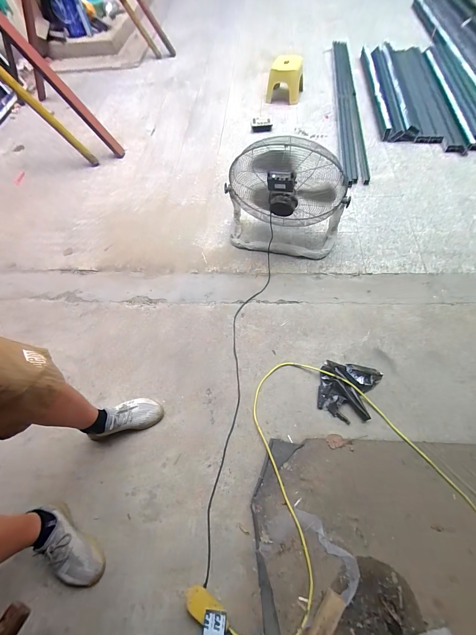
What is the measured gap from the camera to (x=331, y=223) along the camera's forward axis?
150.3cm

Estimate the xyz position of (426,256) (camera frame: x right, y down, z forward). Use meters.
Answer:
(1.021, -0.330, 1.494)

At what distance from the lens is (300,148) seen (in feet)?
3.524

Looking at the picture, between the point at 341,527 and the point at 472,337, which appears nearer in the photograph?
the point at 341,527

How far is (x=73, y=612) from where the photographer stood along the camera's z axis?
2.706ft

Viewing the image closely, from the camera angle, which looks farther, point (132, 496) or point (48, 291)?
point (48, 291)

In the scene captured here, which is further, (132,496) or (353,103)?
(353,103)

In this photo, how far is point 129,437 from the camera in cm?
107.1

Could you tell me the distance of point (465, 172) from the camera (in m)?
1.806

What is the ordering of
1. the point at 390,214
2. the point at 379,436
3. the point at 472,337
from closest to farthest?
the point at 379,436 → the point at 472,337 → the point at 390,214

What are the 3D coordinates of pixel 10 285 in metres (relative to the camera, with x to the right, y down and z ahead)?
(-1.271, -0.178, 1.537)

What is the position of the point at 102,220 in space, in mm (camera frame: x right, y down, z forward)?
(-901, -648, 1837)

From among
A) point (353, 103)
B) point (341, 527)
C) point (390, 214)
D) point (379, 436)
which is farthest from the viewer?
point (353, 103)

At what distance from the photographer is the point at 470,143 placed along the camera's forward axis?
1902mm

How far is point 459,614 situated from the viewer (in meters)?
0.780

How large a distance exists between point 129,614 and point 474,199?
2526mm

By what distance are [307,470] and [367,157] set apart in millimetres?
1921

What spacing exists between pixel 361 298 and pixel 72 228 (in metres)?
1.814

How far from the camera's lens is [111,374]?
121.0 cm

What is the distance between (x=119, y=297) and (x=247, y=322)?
2.323 feet

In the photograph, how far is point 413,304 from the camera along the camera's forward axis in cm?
127.8

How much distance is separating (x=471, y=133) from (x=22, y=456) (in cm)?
316.1

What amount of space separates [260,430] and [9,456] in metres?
0.965
